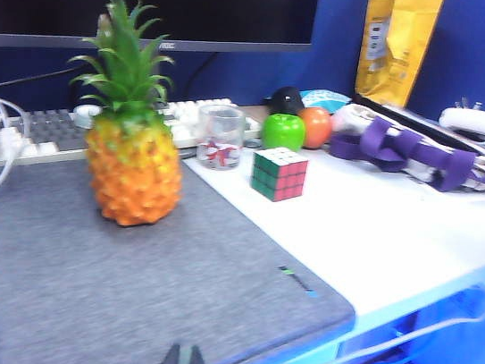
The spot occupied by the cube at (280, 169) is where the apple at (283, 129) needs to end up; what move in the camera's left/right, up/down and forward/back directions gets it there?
left: 0.027 meters, down: 0.076 meters, back: 0.150 meters

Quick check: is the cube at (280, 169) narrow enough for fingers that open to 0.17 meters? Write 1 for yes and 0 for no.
1

